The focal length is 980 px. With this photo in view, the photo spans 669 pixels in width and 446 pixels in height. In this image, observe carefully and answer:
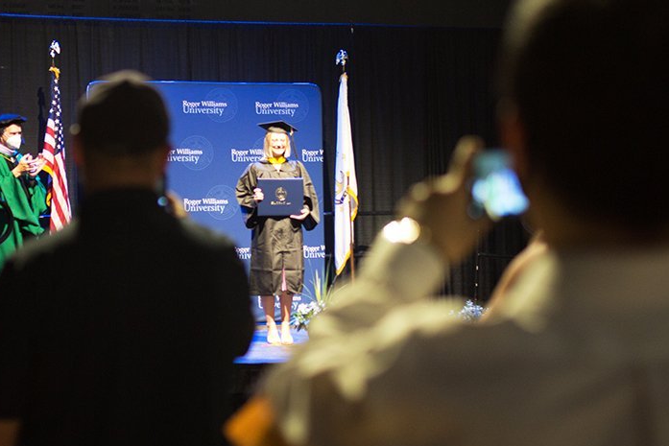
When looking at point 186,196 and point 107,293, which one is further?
point 186,196

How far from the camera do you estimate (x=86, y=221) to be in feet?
4.42

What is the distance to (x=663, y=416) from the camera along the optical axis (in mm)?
526

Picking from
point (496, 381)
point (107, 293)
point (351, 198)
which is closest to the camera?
point (496, 381)

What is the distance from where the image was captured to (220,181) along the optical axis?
9.46 m

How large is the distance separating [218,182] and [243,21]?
5.79 feet

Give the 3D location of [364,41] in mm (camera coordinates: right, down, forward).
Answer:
(314, -1917, 10377)

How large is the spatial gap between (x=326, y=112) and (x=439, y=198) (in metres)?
9.71

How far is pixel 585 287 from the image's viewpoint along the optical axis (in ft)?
1.80

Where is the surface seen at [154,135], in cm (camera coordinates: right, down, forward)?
(-26, -12, 139)

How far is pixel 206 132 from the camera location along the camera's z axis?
945 centimetres

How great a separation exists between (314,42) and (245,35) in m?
0.73

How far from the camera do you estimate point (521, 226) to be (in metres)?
11.1

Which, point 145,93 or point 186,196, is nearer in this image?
point 145,93

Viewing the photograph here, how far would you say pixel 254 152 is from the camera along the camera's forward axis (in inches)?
377

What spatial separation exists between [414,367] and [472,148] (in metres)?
0.21

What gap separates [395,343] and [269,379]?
0.33 ft

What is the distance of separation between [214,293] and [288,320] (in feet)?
21.0

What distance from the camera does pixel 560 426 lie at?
53 cm

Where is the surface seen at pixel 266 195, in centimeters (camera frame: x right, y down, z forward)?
(-54, -22, 771)

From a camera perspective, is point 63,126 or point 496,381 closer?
point 496,381

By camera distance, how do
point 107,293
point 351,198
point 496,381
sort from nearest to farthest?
point 496,381 < point 107,293 < point 351,198

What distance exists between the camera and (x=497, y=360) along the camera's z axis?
54 cm
